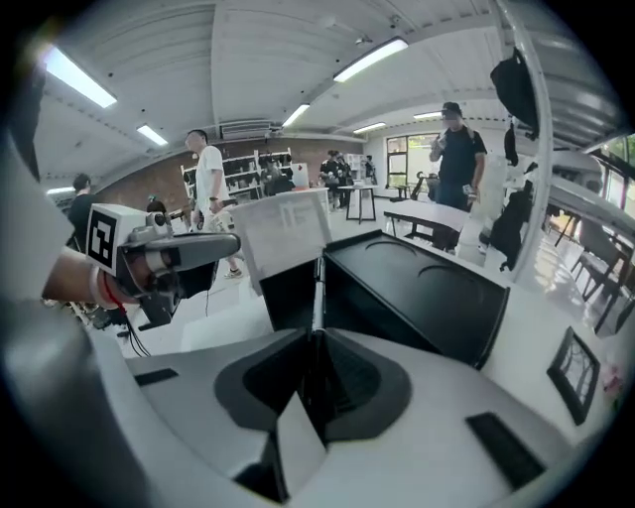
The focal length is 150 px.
point (229, 127) depth value - 278 centimeters.
point (254, 128) distance from lens - 315 centimeters.
point (376, 212) distance from lens - 372 centimeters.
distance camera to point (272, 336) - 9 centimeters.
closer to viewer point (449, 304) vs point (389, 152) - Point (449, 304).
